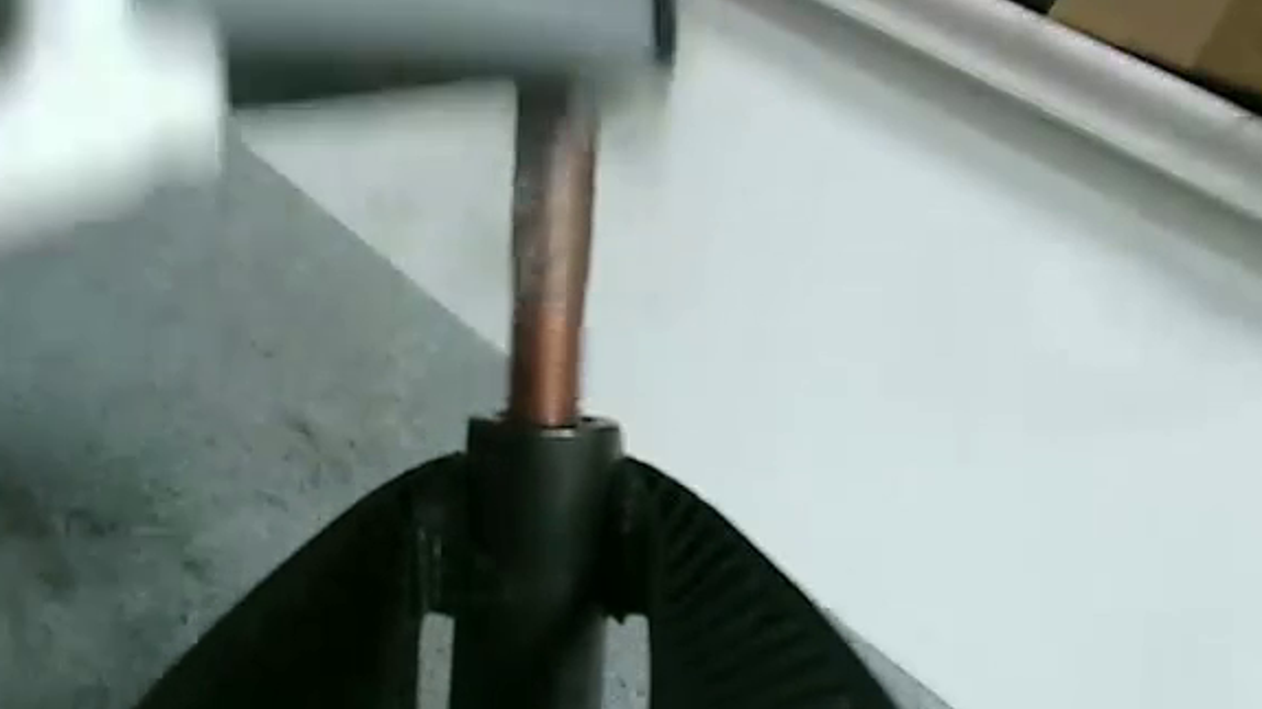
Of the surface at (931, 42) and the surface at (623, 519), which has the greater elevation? surface at (931, 42)
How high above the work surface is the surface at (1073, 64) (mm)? 251
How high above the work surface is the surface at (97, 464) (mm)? 0
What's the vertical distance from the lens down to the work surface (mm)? 196
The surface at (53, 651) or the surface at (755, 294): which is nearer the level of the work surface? surface at (53, 651)
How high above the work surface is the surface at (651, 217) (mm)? 107
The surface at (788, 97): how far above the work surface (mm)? 191
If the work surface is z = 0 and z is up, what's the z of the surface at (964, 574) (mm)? 51
